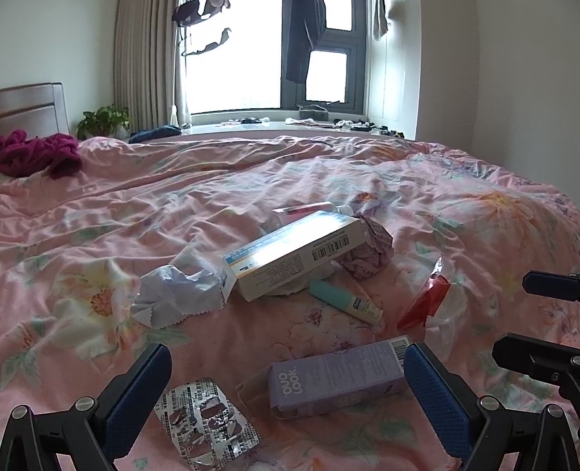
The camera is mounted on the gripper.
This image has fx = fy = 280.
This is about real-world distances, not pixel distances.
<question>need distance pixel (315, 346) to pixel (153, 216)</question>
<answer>13.0 inches or so.</answer>
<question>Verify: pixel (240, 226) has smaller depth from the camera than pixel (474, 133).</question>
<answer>Yes</answer>
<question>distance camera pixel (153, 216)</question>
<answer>Close to 15.9 inches.</answer>
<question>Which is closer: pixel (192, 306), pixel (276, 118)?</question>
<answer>It looks like pixel (192, 306) is nearer.</answer>
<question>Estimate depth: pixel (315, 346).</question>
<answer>8.7 inches, roughly.</answer>
